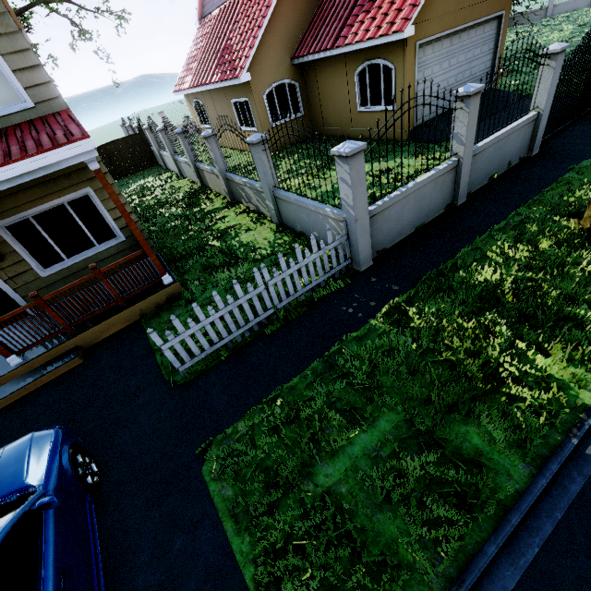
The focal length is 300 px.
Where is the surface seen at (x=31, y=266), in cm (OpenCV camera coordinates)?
(-606, -67, 679)

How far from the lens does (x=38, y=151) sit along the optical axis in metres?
4.61

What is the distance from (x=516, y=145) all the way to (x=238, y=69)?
35.9 ft

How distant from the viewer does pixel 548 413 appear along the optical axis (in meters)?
3.59

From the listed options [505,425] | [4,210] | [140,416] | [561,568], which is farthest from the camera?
[4,210]

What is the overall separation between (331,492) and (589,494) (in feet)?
8.56

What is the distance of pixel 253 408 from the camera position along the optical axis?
4422mm

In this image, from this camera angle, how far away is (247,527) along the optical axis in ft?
11.0

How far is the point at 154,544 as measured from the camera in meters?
3.42

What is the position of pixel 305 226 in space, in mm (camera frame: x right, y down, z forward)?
(248, -1759, 7555)

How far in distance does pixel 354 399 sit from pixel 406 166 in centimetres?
835

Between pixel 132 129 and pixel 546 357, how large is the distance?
2648 cm

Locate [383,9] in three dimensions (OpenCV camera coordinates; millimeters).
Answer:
(2938, -9521, 9844)

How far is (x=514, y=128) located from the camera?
24.6 feet

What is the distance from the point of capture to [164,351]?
476 centimetres

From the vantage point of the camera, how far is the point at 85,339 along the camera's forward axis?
20.5 ft

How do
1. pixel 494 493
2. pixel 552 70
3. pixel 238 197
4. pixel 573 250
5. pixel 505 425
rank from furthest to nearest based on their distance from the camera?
1. pixel 238 197
2. pixel 552 70
3. pixel 573 250
4. pixel 505 425
5. pixel 494 493

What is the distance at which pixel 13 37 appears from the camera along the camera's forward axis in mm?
5262

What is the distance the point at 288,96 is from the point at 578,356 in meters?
15.2

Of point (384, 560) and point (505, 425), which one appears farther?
point (505, 425)

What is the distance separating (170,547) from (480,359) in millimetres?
4588

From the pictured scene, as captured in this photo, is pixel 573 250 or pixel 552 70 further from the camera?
pixel 552 70
